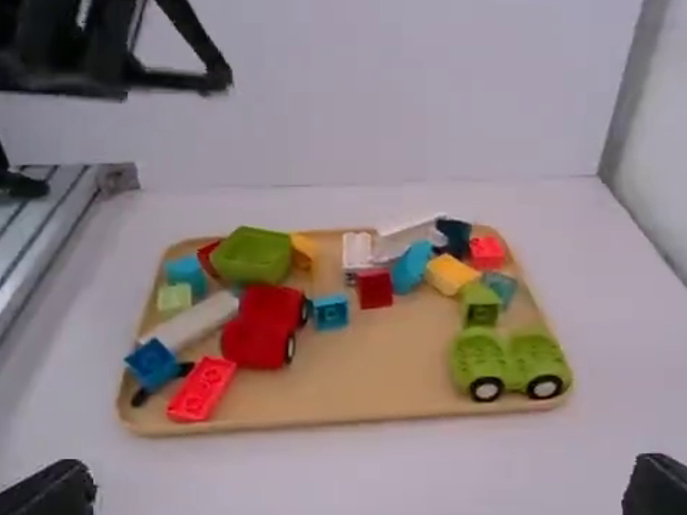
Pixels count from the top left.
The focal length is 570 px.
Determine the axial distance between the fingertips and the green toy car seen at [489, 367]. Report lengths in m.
About 0.31 meters.
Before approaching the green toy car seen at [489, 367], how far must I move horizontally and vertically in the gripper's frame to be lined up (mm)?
Right 104 millimeters / down 190 millimeters.
